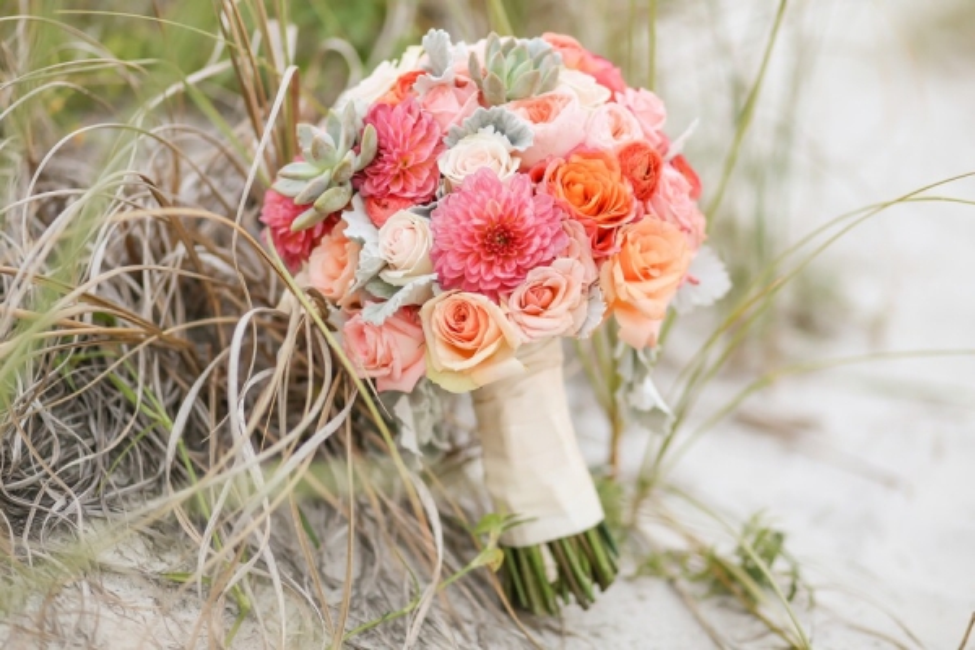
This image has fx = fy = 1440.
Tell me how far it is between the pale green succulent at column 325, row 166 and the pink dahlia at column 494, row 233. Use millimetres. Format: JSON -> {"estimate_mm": 109}
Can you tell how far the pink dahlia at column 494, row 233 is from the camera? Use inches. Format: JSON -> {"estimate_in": 31.6}
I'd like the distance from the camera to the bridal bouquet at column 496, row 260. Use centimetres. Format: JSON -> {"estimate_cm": 80.4}
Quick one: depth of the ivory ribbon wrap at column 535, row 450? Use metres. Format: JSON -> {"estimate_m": 0.894}
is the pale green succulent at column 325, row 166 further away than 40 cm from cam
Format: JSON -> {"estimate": true}
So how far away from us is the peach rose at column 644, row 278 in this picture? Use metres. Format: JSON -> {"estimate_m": 0.828}
